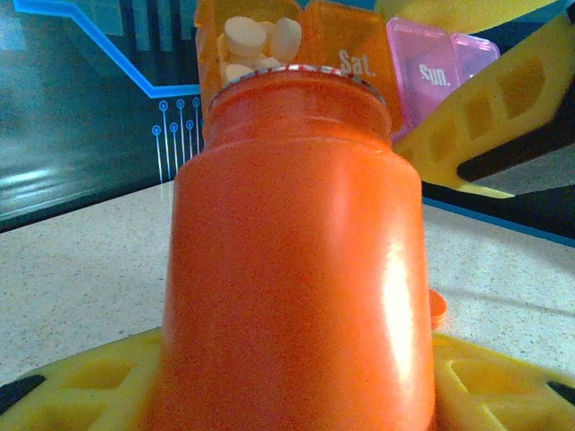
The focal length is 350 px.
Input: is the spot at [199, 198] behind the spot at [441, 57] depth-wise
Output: Nope
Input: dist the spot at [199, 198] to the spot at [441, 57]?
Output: Roughly 9.9 centimetres
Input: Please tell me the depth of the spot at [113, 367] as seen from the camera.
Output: Roughly 6.9 centimetres
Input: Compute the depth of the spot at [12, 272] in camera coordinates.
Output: Roughly 36.1 centimetres
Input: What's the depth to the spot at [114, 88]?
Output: Roughly 51.4 centimetres
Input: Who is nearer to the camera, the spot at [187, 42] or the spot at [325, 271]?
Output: The spot at [325, 271]
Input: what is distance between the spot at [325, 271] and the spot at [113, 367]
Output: Roughly 4.8 centimetres
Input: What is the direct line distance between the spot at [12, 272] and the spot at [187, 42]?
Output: Roughly 44.0 centimetres
